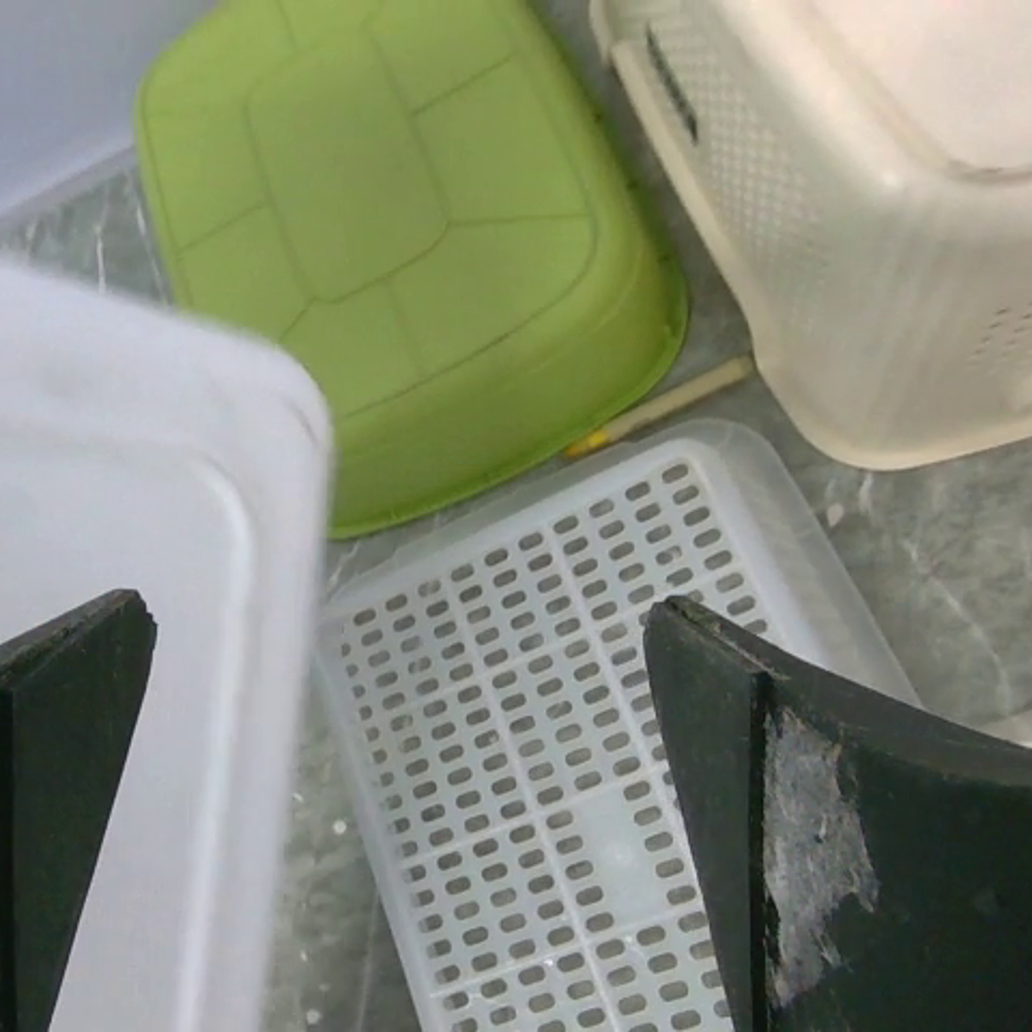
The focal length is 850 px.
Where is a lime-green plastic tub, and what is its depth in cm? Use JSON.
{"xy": [385, 188], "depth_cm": 44.1}
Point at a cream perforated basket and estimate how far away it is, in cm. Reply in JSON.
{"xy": [882, 162], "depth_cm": 24.5}
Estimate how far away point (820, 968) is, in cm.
8.9
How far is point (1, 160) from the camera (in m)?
0.62
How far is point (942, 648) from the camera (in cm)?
37.8
